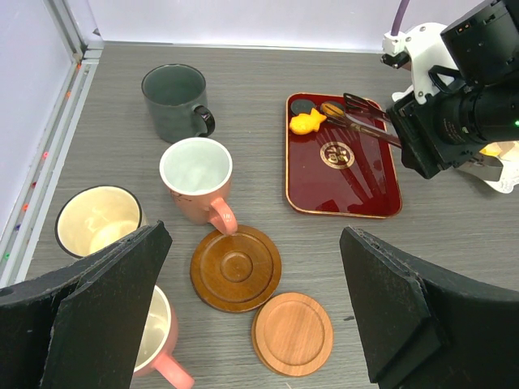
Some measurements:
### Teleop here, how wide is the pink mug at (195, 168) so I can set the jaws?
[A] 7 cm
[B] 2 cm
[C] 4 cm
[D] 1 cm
[A]

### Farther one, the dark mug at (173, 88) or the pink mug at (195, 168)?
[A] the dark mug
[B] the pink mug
[A]

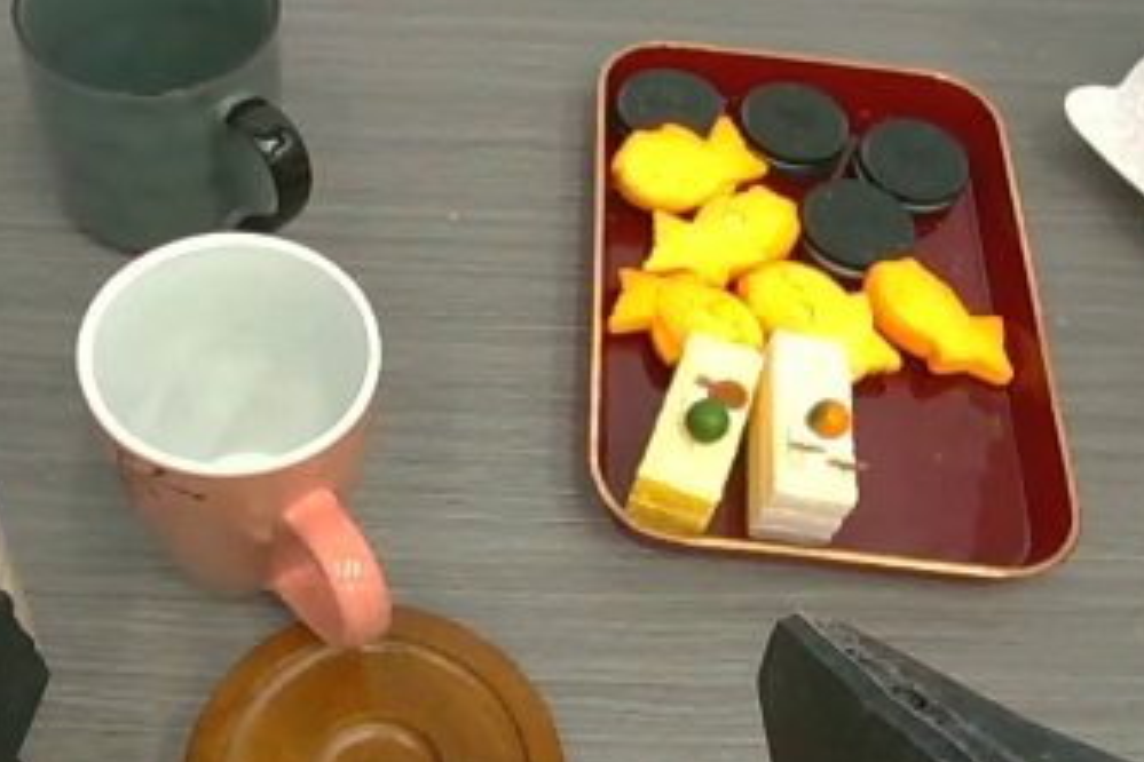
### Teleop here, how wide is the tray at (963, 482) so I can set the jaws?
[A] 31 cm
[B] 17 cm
[B]

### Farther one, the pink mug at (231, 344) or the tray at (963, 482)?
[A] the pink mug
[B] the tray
[B]

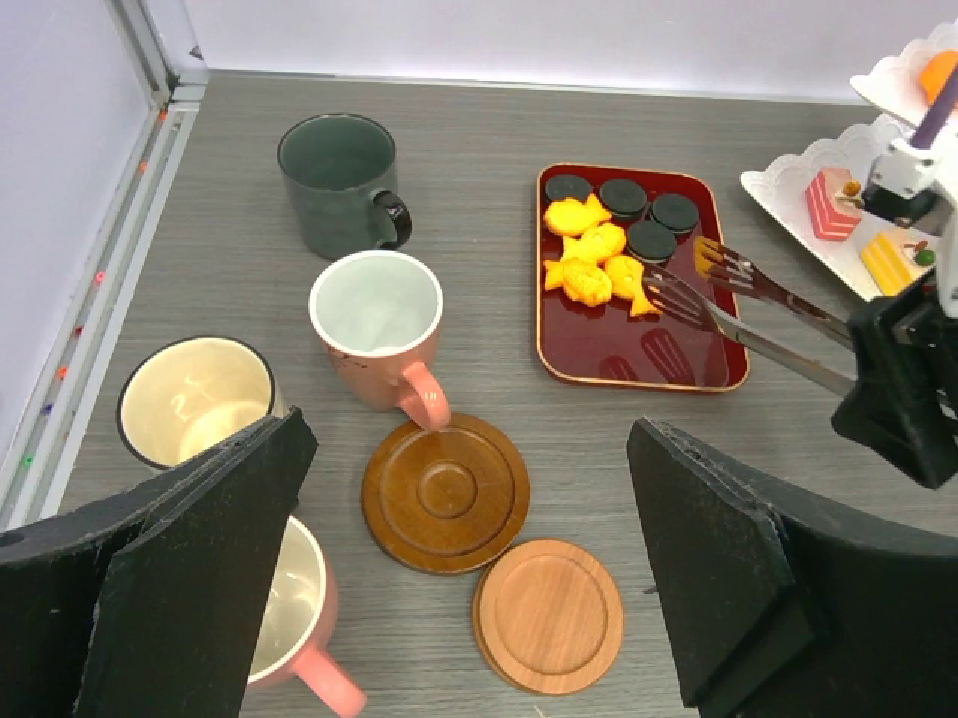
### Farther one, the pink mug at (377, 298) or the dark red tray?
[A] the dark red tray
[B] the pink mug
[A]

